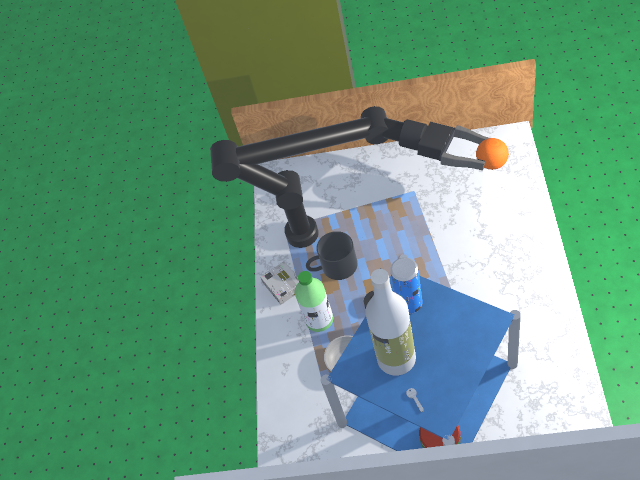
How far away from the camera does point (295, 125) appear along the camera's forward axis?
2153 mm

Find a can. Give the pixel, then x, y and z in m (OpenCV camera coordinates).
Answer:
[407,282], at (0.166, 0.080, 1.565)

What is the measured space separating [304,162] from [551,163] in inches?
47.63

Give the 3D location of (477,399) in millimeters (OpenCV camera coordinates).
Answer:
(337, 341, 1768)

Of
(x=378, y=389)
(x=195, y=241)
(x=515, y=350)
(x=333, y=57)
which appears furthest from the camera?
(x=195, y=241)

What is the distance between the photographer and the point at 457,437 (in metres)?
1.69

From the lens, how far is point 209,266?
119.79 inches

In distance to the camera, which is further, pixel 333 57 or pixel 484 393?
pixel 333 57

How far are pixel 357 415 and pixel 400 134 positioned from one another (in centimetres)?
66.6

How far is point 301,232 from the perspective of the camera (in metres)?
2.05

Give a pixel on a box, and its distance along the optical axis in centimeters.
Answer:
[281, 282], 199.3 centimeters

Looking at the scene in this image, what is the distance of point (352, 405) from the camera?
71.20 inches

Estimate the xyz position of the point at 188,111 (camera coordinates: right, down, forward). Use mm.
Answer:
(-561, -548, 3524)

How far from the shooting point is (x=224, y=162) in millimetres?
1792

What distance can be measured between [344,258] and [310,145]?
0.28 metres

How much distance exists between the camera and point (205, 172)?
331.0 cm

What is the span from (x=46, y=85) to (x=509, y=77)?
245.2 cm

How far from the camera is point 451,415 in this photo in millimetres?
1531

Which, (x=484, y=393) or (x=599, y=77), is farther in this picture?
(x=599, y=77)
